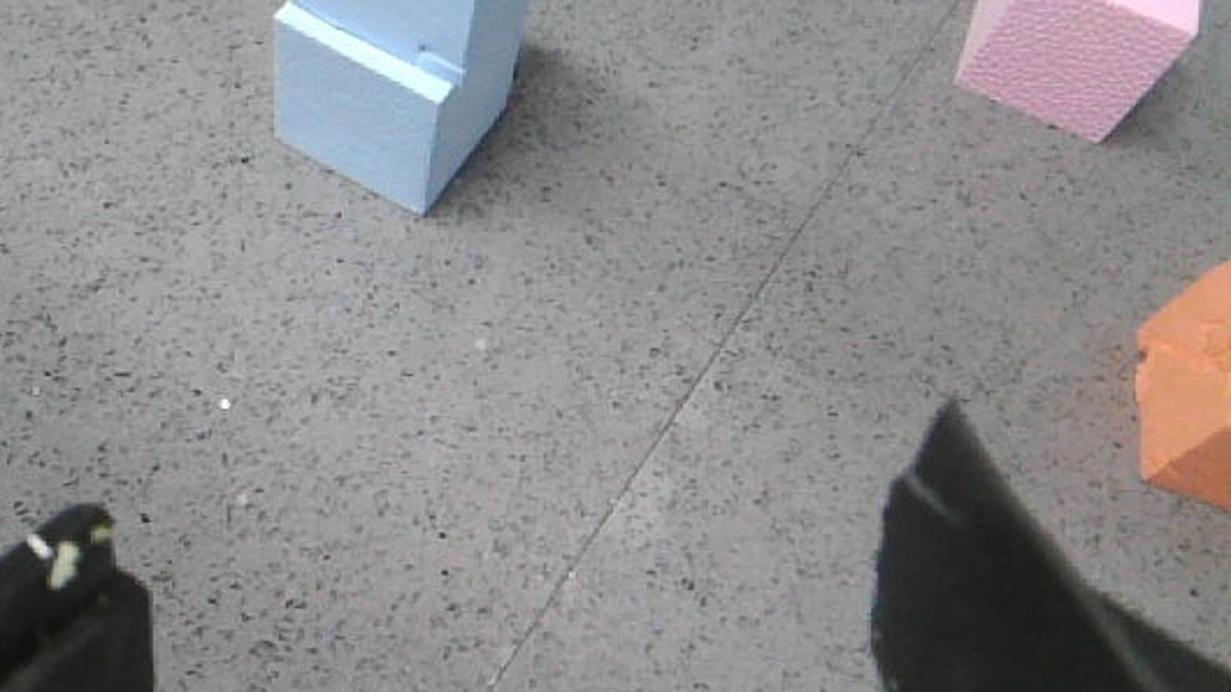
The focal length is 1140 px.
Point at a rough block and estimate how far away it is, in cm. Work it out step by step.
Position in the image: (1188, 337)
Opposite edges: (1183, 293), (1183, 493)
Apparent size = 493 − 293 = 200 px
Real size ≈ 6.5 cm
Distance = focal length × real size ÷ apparent size = 1140 × 6.5 ÷ 200 = 37.0 cm
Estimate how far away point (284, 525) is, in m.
0.32
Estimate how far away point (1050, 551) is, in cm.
9.7
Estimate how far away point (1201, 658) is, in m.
0.08
